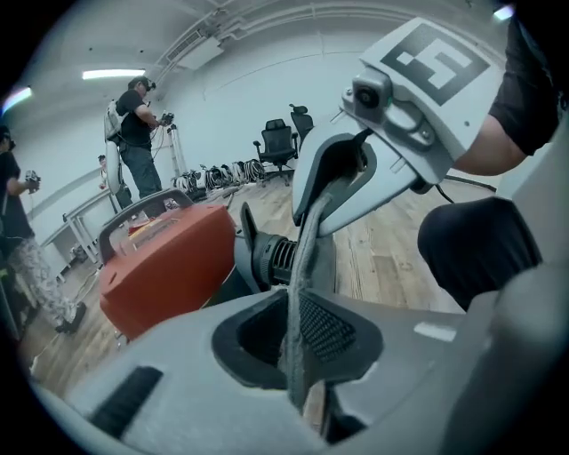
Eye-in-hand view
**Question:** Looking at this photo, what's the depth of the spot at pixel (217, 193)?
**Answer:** Approximately 219 cm.

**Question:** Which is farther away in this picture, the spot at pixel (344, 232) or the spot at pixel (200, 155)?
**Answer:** The spot at pixel (200, 155).

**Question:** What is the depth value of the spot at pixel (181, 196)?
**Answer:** Approximately 17 cm.

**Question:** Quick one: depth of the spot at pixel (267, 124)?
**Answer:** Approximately 204 cm.

